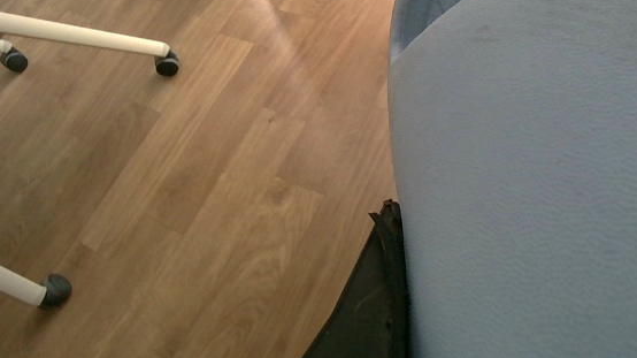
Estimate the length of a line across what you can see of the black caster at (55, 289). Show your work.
True size ≈ 5.5 cm
Opposite edges: (54, 306), (57, 275)
Size in the image = sqrt((57 - 54)^2 + (306 - 275)^2) = 31 px
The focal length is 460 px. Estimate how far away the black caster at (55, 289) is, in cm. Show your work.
Distance from the camera = focal length * true size / size in the image = 460 * 5.5 / 31 = 81.6 cm
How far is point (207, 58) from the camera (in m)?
1.018
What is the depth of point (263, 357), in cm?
65.7
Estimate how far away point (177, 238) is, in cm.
80.7
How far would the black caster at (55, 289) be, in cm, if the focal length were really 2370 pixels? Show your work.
Distance from the camera = focal length * true size / size in the image = 2370 * 5.5 / 31 = 420.5 cm
